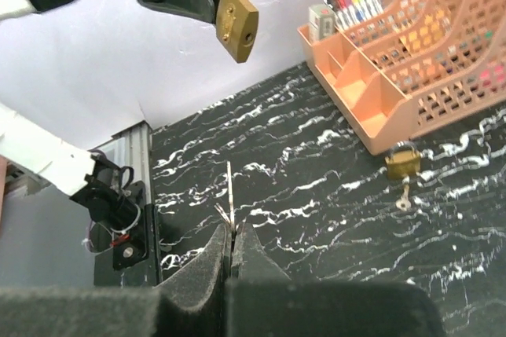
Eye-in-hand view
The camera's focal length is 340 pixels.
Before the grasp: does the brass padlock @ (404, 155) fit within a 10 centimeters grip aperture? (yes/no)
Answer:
Yes
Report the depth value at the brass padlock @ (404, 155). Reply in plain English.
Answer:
Relative to the camera, the brass padlock @ (404, 155) sits at a depth of 49.3 centimeters.
